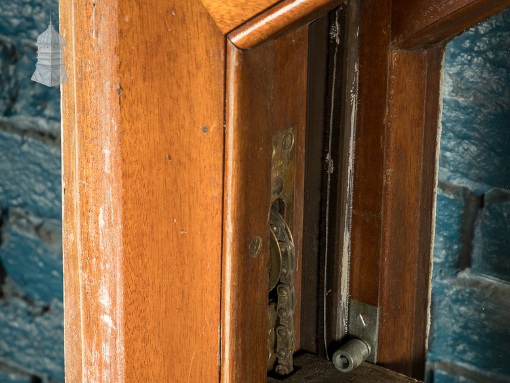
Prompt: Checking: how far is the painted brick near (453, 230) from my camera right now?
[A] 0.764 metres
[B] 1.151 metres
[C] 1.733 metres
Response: [B] 1.151 metres

